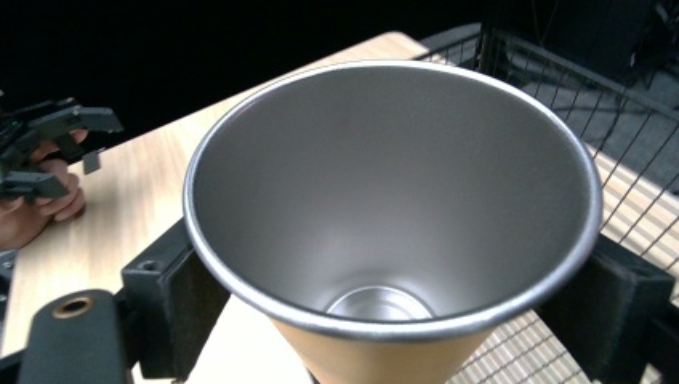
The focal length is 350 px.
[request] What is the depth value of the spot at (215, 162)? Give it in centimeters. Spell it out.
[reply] Seven centimetres.
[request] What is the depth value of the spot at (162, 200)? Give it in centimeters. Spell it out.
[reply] Forty-one centimetres.
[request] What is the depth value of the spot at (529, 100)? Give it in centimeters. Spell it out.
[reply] Seven centimetres.
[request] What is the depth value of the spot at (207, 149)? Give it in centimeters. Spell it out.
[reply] Seven centimetres.
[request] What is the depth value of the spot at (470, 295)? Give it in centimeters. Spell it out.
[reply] Ten centimetres.
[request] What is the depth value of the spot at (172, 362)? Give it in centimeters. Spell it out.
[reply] Seven centimetres.
